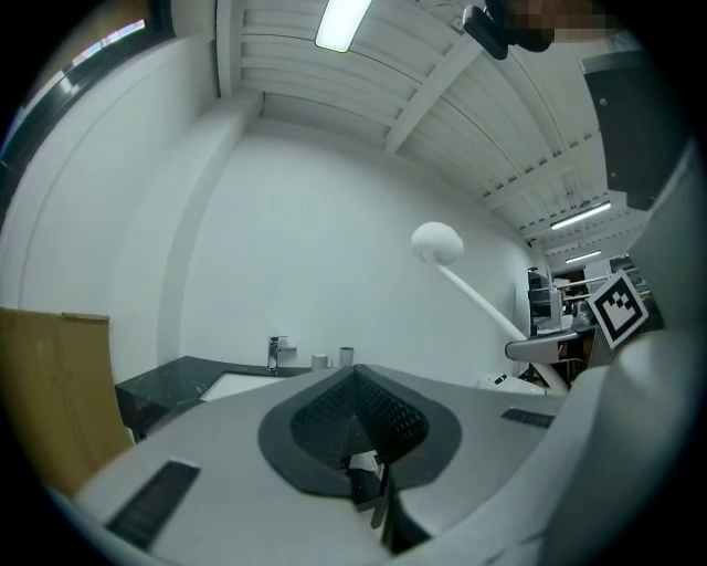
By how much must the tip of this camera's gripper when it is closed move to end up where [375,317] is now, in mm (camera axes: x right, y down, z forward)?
(145, 191, 1043)

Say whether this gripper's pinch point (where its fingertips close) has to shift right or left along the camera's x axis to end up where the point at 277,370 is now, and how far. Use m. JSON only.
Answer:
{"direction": "left", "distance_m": 0.414}

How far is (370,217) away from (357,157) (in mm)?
693

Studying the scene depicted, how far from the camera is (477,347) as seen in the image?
1581mm

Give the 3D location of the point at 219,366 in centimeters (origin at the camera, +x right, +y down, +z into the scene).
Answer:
(-69.1, 43.1, 67.1)

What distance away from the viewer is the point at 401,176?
1580 millimetres

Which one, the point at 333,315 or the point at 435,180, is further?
the point at 435,180

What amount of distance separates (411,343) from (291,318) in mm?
915

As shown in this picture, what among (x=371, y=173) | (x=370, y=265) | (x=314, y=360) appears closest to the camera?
(x=314, y=360)

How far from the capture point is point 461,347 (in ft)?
4.80

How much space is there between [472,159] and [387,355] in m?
2.68

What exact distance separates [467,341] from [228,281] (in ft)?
7.07

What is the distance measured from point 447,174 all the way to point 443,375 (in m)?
2.62

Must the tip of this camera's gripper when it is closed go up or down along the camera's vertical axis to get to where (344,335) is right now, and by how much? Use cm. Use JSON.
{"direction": "down", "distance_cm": 28.5}

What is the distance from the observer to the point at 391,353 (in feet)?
3.78

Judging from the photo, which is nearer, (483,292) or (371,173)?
(371,173)

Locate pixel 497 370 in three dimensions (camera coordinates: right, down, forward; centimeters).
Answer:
(199.5, 121.5, 171.9)

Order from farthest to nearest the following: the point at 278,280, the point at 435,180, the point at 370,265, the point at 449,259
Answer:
1. the point at 435,180
2. the point at 370,265
3. the point at 278,280
4. the point at 449,259

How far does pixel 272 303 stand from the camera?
917 mm

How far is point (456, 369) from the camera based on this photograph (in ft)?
4.57

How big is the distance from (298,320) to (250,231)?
637mm

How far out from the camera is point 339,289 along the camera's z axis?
1.09 m

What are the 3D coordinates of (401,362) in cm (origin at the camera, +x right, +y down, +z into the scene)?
(36.6, 59.9, 117.0)

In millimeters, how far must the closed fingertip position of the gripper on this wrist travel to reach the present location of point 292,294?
939

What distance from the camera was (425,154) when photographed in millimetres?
1762

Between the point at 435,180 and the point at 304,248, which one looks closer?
the point at 304,248

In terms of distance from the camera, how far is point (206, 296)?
0.77 meters
